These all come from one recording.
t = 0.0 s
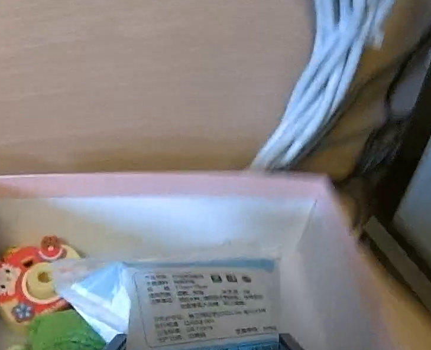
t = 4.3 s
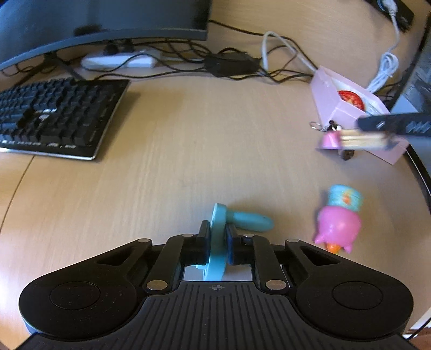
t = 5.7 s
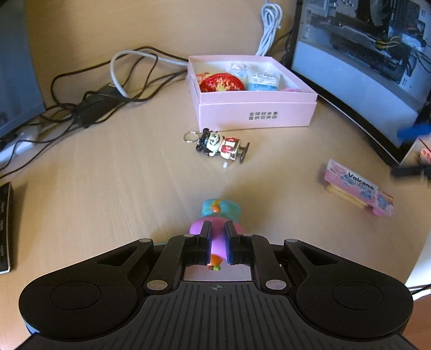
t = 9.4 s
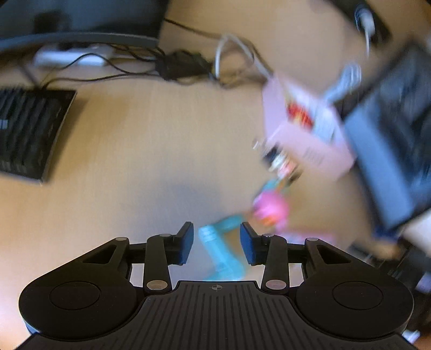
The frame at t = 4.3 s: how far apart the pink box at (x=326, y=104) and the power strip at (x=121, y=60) Around 0.422 m.
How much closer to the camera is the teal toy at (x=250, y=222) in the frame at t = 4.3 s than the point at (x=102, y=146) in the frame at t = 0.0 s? 0.135 m.
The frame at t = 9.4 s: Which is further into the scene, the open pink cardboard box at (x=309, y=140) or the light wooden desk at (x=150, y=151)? The open pink cardboard box.
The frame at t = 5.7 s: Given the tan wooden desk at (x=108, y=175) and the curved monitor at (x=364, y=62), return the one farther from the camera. The curved monitor.
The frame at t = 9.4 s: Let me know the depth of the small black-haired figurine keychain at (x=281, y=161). Around 0.315 m.
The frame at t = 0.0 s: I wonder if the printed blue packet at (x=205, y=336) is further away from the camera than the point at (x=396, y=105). No.
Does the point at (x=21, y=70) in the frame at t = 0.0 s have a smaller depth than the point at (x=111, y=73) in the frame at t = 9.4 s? Yes.
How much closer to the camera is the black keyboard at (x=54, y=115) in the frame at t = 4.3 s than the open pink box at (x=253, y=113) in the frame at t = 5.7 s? 0.106 m.
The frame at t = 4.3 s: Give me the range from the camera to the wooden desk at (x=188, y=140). Around 0.244 m.
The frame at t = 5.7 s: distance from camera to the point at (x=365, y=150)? Around 0.309 m.
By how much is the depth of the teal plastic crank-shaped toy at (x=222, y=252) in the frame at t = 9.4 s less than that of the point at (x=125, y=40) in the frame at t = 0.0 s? 0.056 m.
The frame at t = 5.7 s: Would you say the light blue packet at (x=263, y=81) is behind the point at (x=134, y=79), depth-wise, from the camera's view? No.
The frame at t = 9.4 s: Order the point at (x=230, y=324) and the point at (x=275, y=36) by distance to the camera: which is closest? The point at (x=230, y=324).
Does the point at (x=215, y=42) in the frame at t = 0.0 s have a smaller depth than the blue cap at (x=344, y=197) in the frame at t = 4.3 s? No.
